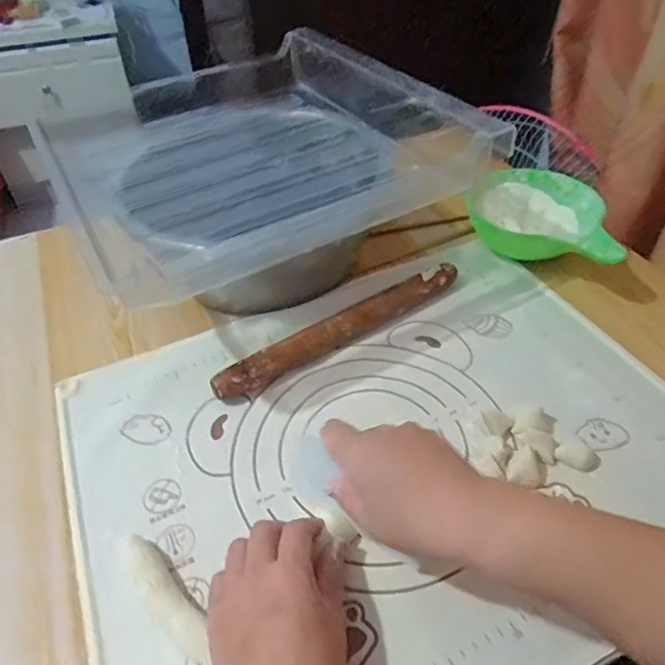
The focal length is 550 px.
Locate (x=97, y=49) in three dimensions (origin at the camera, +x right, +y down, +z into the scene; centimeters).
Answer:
(-66.8, -80.5, 156.2)

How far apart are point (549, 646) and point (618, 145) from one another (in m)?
0.644

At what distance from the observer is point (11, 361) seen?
0.555 metres

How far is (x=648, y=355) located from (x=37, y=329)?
2.041 feet

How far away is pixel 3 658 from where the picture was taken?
36.1cm

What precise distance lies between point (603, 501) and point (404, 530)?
0.665 feet

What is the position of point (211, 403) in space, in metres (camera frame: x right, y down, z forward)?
(-0.111, 0.065, 0.501)

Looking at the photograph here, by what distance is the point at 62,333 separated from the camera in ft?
1.925

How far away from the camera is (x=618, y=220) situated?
2.623 ft

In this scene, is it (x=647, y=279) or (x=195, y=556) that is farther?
(x=647, y=279)

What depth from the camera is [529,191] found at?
26.36 inches

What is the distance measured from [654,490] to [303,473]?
0.274 metres

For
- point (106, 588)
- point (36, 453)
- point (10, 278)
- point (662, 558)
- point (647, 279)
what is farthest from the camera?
point (10, 278)

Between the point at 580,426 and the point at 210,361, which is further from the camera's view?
the point at 210,361

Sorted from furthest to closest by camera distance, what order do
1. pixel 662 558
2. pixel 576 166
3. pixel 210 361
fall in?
pixel 576 166 > pixel 210 361 > pixel 662 558

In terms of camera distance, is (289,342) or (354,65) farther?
(354,65)

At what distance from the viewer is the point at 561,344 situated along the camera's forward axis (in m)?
0.529

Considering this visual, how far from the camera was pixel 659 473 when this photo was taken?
0.435 meters

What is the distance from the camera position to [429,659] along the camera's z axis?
0.347 meters

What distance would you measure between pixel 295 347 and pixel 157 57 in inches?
64.65

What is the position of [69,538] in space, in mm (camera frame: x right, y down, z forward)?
(-200, 157, 418)

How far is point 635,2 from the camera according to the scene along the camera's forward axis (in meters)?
0.699

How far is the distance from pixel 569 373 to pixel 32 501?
476mm
